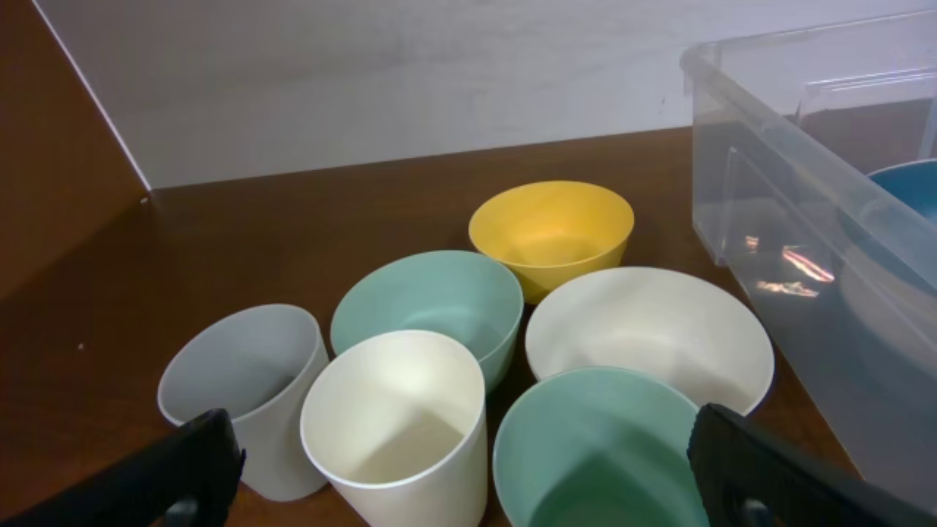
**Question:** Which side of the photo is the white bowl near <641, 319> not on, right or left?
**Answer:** left

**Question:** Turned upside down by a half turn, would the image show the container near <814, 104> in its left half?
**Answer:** yes

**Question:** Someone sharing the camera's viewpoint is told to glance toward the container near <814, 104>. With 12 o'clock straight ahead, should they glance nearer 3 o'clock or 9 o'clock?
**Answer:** 3 o'clock

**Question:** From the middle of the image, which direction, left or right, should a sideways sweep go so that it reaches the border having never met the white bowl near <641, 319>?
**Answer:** left

